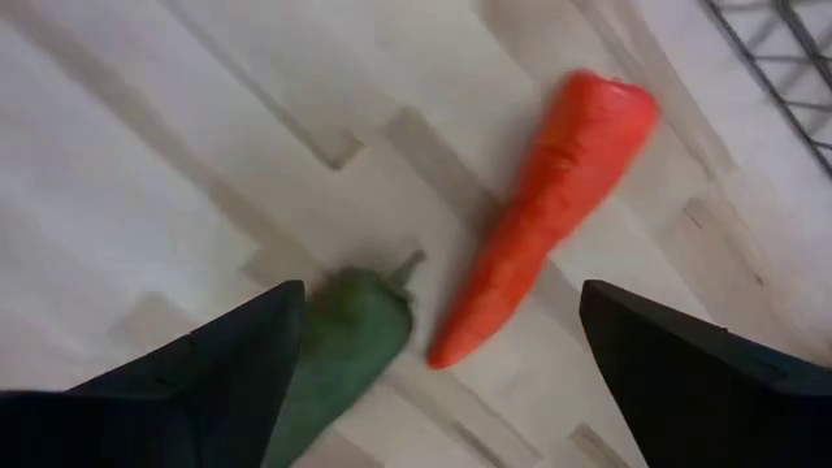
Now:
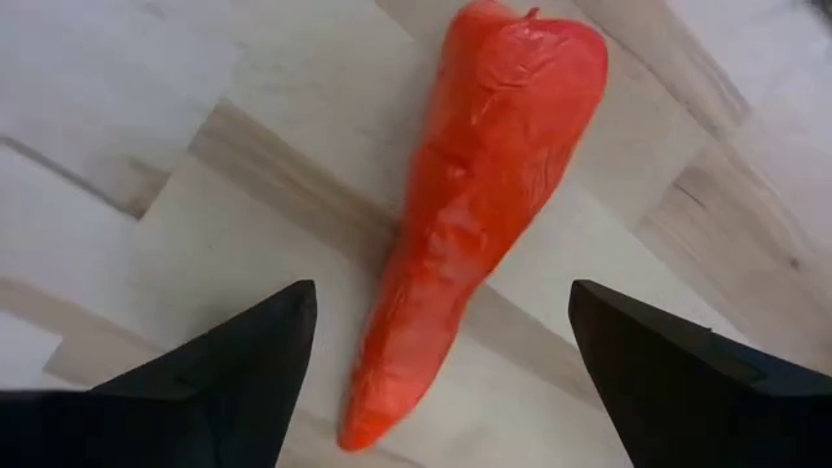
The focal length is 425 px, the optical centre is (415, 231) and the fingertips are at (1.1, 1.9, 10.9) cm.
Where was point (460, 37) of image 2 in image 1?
[575, 86]
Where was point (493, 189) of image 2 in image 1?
[577, 184]
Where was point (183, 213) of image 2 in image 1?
[366, 173]
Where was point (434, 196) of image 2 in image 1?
[542, 181]
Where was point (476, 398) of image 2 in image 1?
[529, 347]
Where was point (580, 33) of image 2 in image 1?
[643, 95]
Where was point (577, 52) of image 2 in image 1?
[645, 102]
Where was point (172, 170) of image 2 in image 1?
[365, 142]
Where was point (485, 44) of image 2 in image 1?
[588, 92]
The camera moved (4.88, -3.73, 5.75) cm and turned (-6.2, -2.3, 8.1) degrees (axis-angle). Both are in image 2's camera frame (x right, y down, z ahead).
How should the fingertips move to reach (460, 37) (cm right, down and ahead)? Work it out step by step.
In image 1: (575, 86)
Lens distortion: small
Without the rotation = (575, 86) rotated by (6.2, 2.3, -8.1) degrees = (576, 6)
Shift in x = 576 - 460 = 116 px
Pixels from centre = 576 - 415 = 161 px
Depth = (focal length · move right - pixels from centre · move ahead) / shift = (425 · 4.88 - 161 · 5.75) / 116 = (2074 - 925.75) / 116 = 1148.25 / 116 = 9.9 cm
Right of the camera = (x - centre x) · depth / focal length = (460 - 415) · 9.9 / 425 = 1.0 cm
Down from the camera = (y - centre y) · depth / focal length = (37 - 231) · 9.9 / 425 = -4.5 cm
Offset = (right, down, depth) - fingertips = (1.0, -4.5, 9.9) - (1.1, 1.9, 10.9) = (-0.1, -6.4, -1.0) cm
Would closing now pinch that exact spot? no
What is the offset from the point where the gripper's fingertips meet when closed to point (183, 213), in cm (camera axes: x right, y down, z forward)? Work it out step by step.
In image 1: (366, 173)
Lens distortion: small
Without the rotation = (366, 173) rotated by (6.2, 2.3, -8.1) degrees = (371, 132)
Shift in x = 371 - 183 = 188 px
Pixels from centre = 371 - 415 = -44 px
Depth = (focal length · move right - pixels from centre · move ahead) / shift = (425 · 4.88 - (-44) · 5.75) / 188 = (2074 - (-253)) / 188 = 2327 / 188 = 12.4 cm
Right of the camera = (x - centre x) · depth / focal length = (183 - 415) · 12.4 / 425 = -6.8 cm
Down from the camera = (y - centre y) · depth / focal length = (213 - 231) · 12.4 / 425 = -0.5 cm
Offset = (right, down, depth) - fingertips = (-6.8, -0.5, 12.4) - (1.1, 1.9, 10.9) = (-7.9, -2.4, 1.5) cm
Would closing now pinch that exact spot? no
